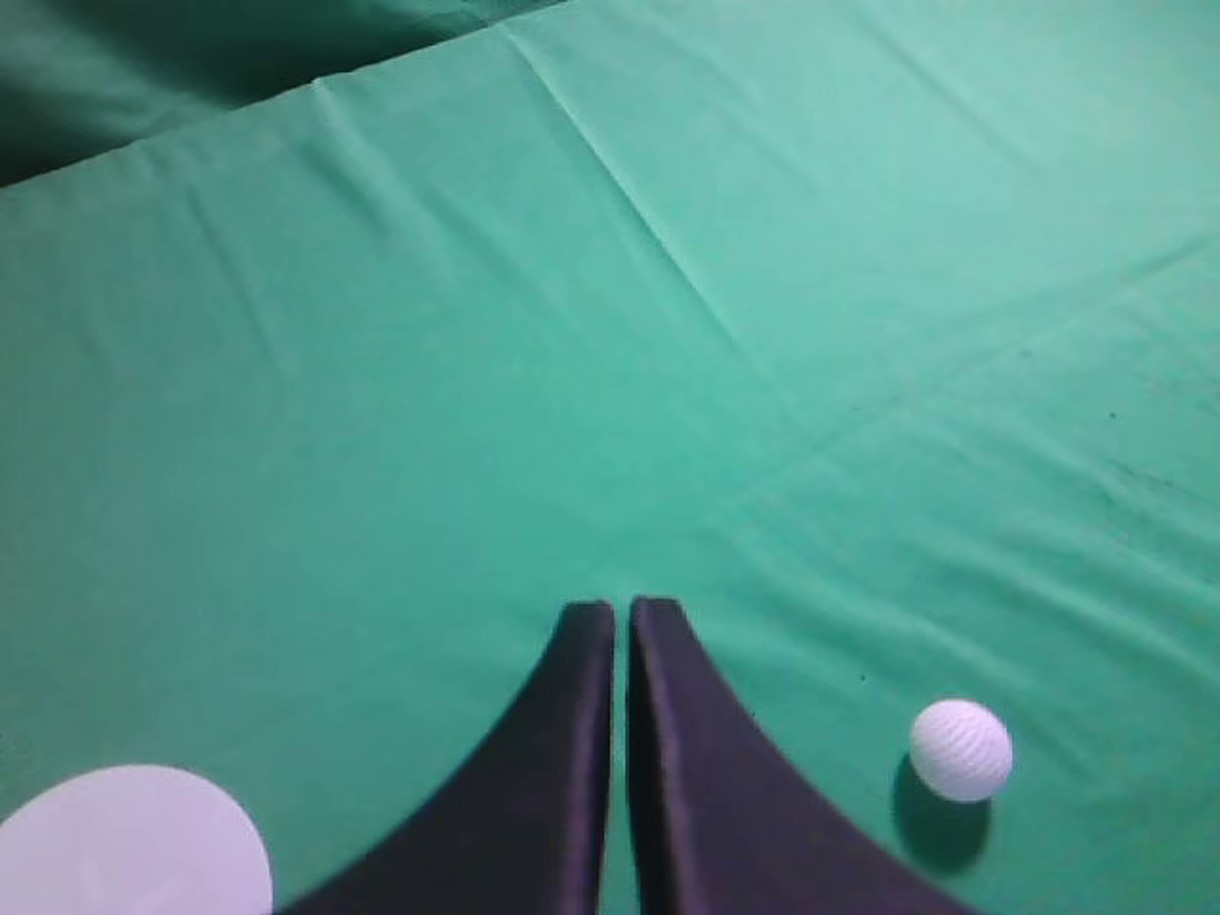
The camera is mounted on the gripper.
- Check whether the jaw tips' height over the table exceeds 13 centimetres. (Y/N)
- Y
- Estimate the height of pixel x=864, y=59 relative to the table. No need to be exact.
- 0 centimetres
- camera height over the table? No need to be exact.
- 42 centimetres
